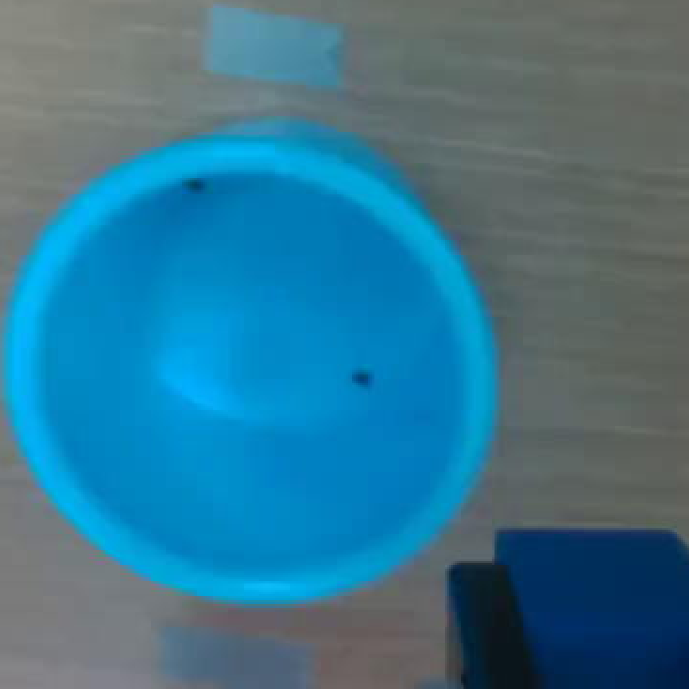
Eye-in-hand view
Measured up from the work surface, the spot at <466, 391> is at three inches.
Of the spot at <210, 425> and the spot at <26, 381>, the spot at <210, 425> is lower.
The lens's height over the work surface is twelve inches.
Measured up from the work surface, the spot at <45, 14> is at zero inches.
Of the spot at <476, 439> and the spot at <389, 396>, the spot at <389, 396> is lower.
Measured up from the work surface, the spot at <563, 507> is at zero inches.
